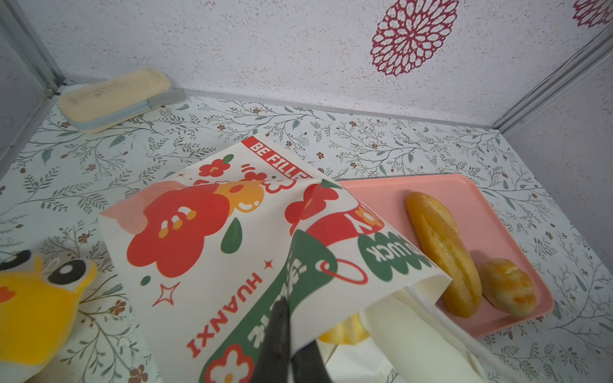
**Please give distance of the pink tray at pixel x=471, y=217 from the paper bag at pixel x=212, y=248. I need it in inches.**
About 21 in.

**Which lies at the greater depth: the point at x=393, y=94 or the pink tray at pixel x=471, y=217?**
The point at x=393, y=94.

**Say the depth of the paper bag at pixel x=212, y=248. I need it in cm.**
About 14 cm.

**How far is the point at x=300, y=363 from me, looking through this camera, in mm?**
About 63 mm.

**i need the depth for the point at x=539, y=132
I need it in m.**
About 0.62 m.

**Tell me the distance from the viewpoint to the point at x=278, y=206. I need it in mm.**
About 160 mm.

